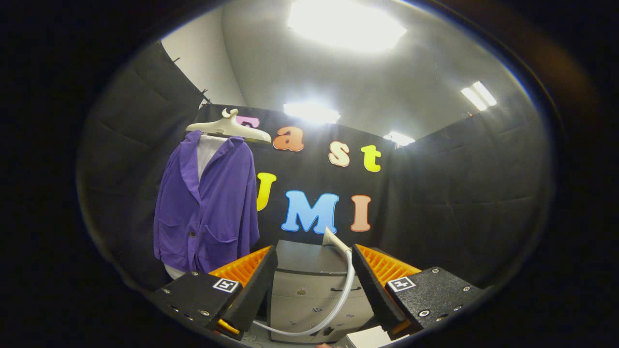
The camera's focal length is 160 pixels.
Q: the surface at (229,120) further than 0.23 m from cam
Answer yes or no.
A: Yes
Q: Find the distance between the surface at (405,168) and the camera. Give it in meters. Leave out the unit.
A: 1.14
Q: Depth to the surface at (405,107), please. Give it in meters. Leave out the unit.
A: 2.18
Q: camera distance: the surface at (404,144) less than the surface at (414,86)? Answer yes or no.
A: Yes
